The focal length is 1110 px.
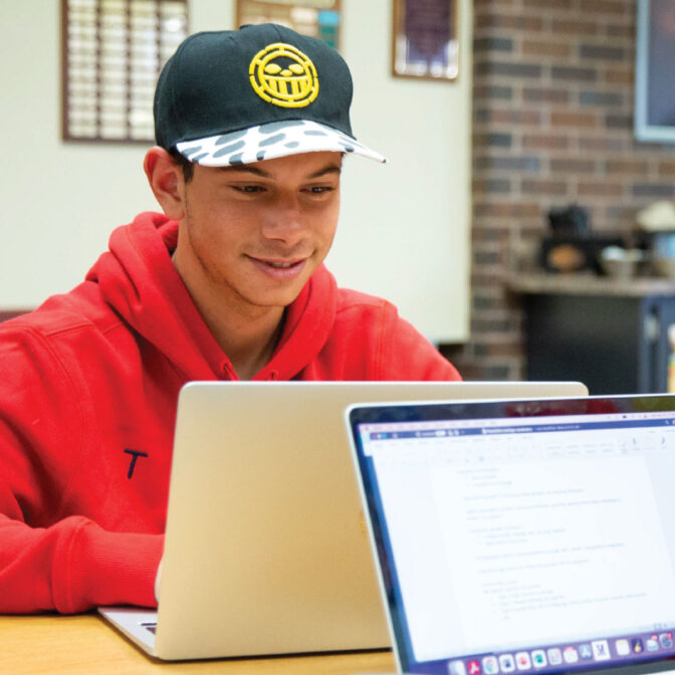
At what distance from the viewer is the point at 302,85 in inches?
54.4

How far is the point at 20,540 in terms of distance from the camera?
1202 mm

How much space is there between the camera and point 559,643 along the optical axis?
2.95 ft

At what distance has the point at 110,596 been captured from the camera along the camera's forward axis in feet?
3.83

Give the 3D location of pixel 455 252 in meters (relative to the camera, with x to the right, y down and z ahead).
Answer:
(0.44, -0.32, 4.15)

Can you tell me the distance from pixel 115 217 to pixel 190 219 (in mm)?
2152

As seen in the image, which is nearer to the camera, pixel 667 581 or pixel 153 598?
pixel 667 581

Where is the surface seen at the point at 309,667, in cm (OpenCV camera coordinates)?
(-3, 31, 104)

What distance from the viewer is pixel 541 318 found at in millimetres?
4113

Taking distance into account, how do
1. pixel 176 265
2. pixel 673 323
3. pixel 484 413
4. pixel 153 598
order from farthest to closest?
pixel 673 323, pixel 176 265, pixel 153 598, pixel 484 413

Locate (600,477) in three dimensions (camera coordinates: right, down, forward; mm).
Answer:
(230, 123, 970)

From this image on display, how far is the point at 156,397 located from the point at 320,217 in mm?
329

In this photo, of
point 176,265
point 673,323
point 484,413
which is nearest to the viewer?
point 484,413

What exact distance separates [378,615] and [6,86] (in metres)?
2.77

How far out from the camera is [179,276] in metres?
1.55

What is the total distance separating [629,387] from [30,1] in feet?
7.58

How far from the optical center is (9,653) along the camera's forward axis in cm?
105

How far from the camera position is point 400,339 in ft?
5.56

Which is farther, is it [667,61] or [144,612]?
[667,61]

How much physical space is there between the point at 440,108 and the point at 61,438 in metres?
2.92

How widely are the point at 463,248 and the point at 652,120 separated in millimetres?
941

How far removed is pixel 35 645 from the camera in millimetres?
1078

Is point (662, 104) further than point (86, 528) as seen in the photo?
Yes
